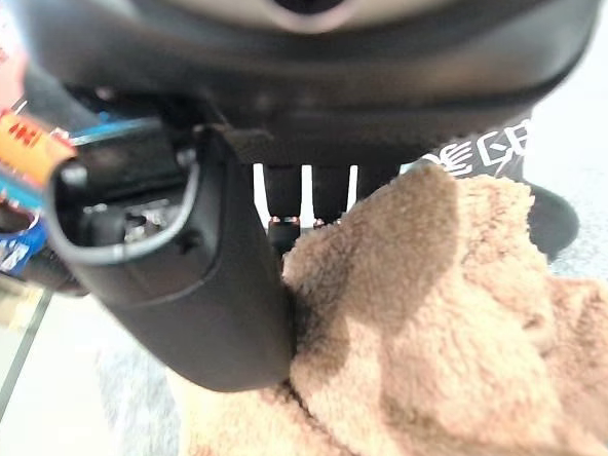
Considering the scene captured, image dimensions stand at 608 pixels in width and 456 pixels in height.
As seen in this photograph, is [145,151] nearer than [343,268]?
Yes

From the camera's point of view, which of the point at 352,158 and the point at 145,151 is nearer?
the point at 145,151

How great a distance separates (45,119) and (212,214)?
0.122 ft

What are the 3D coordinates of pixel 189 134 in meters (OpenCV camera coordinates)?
(-0.022, -0.018, 0.060)

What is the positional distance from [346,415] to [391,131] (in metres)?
0.069

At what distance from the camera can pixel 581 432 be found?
7.4cm

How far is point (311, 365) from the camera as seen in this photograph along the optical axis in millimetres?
82

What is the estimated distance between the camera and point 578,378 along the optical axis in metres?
0.079

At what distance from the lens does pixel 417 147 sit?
73mm

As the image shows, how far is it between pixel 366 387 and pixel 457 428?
2.2 cm

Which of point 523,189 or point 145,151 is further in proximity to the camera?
point 523,189

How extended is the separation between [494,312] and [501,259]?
13mm

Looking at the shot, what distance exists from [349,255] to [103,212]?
0.057m

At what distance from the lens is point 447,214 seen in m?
0.078

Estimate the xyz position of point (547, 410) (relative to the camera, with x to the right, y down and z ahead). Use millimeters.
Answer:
(59, 44, 73)

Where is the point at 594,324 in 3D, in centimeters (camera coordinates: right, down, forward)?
(7.6, 2.5, 8.0)

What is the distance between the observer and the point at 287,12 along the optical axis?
0.140 feet

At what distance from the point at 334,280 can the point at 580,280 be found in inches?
2.59

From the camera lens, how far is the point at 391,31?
0.045 metres

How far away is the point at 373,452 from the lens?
0.247 ft

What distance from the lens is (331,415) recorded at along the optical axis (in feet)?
0.257
